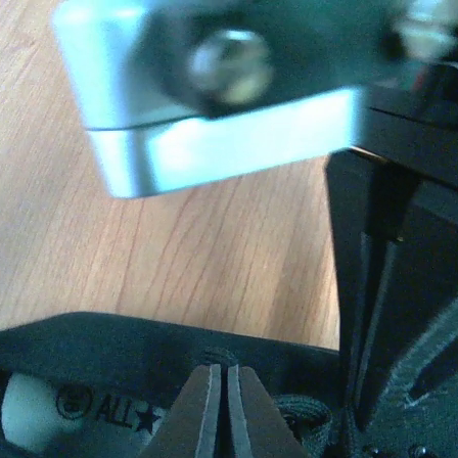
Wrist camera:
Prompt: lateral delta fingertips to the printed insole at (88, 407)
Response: 50 millimeters to the left

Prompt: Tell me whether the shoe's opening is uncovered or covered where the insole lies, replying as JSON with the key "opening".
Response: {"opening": "uncovered"}

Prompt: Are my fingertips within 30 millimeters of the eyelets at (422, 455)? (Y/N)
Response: N

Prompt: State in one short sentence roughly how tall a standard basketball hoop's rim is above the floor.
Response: A standard basketball rim is about 3.05 metres (10 feet) above the floor.

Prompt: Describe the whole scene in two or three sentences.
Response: A dark fabric shoe with laces lies on a wood-grain surface, with part of its printed insole visible at the lower left. A blurry, pale teal and dark piece of hardware with a round screw-like fitting fills the top of the view. Dark, ridged gripper tips poke in at the bottom edge.

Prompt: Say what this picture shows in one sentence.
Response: It is a close-up from a gripper's camera of a dark lace-up shoe on a wooden surface, with blurry hardware across the top.

